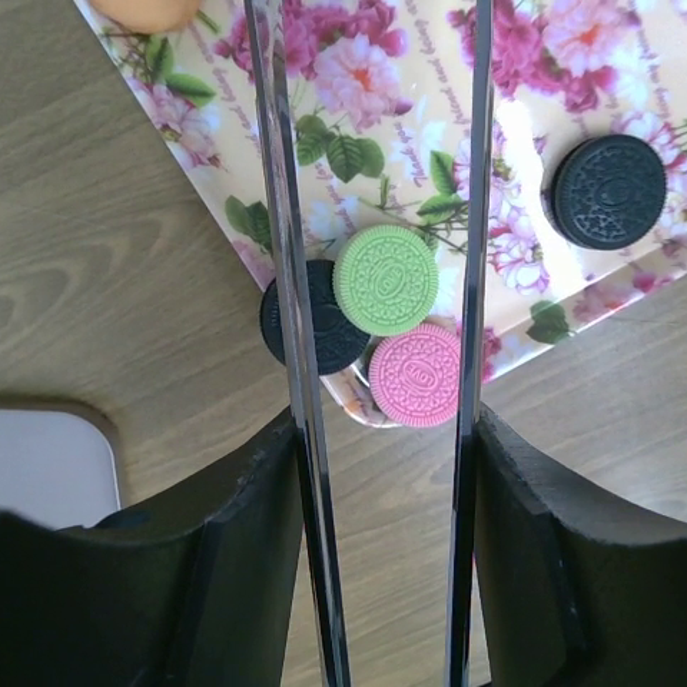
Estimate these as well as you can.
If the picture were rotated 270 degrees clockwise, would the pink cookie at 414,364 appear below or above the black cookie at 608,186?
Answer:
below
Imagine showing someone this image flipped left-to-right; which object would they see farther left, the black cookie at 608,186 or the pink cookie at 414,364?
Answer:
the black cookie
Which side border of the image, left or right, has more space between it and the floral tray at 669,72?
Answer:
left
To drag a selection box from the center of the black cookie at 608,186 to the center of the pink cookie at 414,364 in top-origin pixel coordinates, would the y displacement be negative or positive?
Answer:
positive
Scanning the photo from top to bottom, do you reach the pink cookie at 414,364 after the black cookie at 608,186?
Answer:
yes
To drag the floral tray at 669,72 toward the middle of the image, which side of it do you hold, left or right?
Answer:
left
